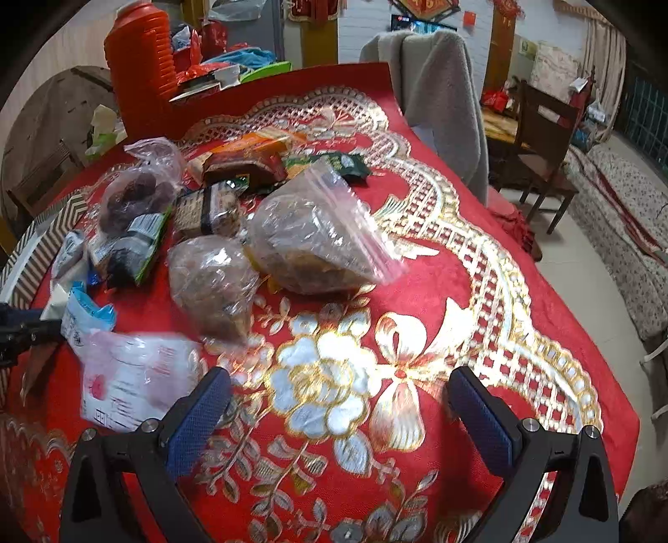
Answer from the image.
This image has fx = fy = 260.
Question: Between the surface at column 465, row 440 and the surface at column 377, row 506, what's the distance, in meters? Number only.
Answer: 0.049

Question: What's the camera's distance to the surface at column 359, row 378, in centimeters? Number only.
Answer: 11.5

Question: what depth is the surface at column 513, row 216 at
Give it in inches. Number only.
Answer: 23.8

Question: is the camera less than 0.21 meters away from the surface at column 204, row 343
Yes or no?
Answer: Yes

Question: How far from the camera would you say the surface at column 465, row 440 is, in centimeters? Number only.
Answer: 9.4

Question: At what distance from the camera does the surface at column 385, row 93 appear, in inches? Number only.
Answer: 11.7

